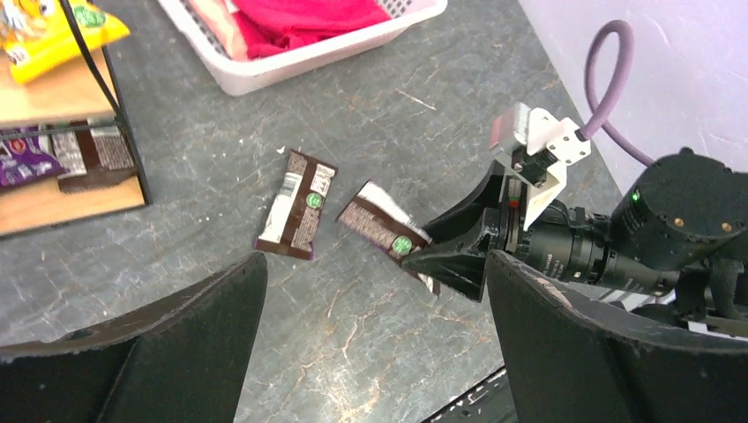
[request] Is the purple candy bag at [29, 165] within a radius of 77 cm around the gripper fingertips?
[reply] yes
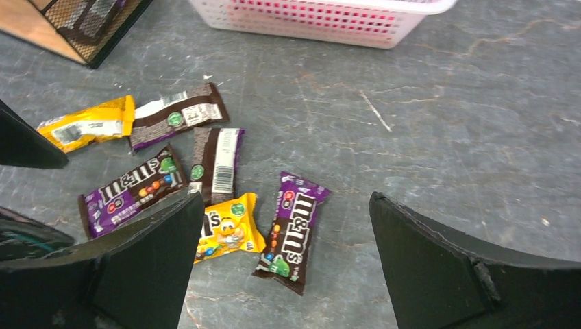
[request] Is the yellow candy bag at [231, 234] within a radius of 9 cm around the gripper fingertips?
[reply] no
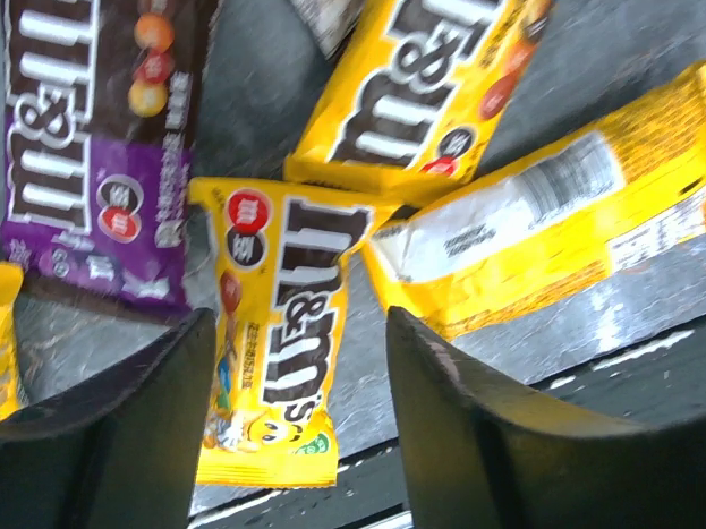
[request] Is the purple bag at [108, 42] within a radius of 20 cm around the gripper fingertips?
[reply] yes
